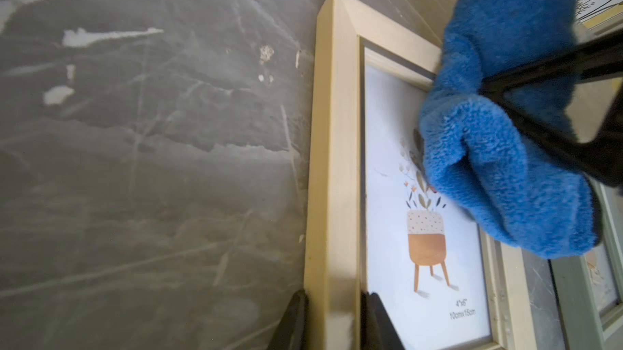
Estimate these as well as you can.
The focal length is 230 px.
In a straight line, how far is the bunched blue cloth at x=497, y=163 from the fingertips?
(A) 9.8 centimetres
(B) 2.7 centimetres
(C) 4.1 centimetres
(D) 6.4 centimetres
(A)
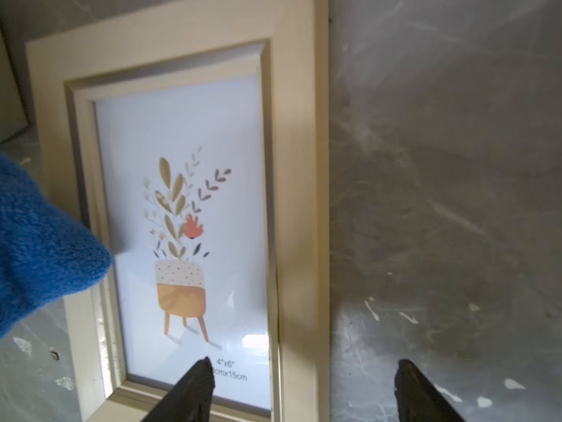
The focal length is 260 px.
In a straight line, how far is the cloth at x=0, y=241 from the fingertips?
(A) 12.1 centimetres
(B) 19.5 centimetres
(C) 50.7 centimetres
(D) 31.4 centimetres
(A)
